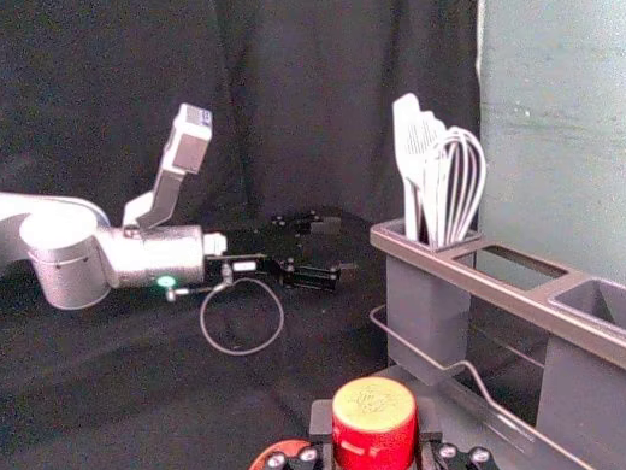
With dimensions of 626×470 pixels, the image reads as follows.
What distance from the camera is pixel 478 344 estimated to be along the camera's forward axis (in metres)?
0.501

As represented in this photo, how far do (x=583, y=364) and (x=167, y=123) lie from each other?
75.2 cm

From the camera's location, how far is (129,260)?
441 millimetres

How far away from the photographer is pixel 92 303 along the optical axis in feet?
1.484

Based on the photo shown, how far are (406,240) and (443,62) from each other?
27.29 inches

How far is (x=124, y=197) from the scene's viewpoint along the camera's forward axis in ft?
2.805

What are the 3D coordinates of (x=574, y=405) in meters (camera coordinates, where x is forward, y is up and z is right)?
(0.257, -0.097, 0.148)

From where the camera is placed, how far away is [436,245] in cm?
35.9

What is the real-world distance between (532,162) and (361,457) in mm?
876

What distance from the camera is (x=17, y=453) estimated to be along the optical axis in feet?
1.326

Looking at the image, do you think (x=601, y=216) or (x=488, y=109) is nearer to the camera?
(x=601, y=216)

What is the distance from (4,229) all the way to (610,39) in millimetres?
846

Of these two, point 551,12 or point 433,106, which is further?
point 433,106

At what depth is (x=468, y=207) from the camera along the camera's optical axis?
34.4cm

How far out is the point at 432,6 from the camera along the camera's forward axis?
89.1 centimetres

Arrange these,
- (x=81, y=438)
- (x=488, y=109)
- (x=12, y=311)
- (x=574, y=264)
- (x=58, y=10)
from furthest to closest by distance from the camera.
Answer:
(x=488, y=109)
(x=574, y=264)
(x=58, y=10)
(x=12, y=311)
(x=81, y=438)

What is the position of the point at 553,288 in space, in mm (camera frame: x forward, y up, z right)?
(270, -32, 141)

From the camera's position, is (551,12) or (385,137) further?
(385,137)

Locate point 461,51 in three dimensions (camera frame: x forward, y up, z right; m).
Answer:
(0.911, 0.359, 0.291)

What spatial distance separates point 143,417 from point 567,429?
13.78 inches

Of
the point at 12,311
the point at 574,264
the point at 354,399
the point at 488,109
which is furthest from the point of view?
the point at 488,109

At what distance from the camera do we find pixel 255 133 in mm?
904

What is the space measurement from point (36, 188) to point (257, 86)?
1.345 ft
